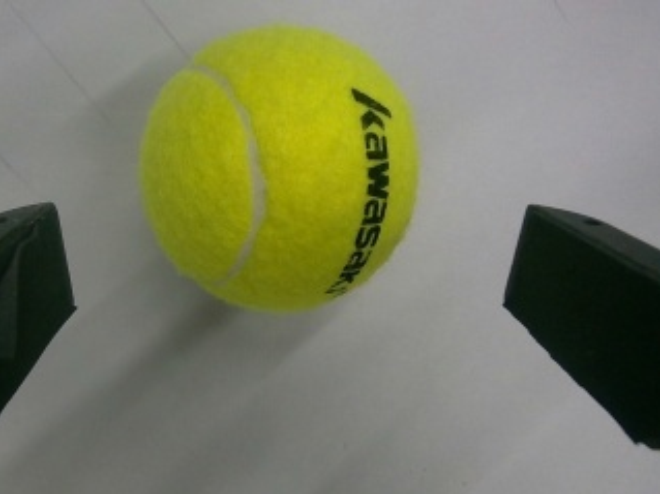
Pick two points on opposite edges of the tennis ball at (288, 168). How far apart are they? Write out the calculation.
Actual size ≈ 5.8 cm
Endpoints: (142, 152), (417, 183)
Size in the image = √((417 - 142)² + (183 - 152)²) = 277 px
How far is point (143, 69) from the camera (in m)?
0.136
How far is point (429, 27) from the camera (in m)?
0.155
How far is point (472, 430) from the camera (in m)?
0.168
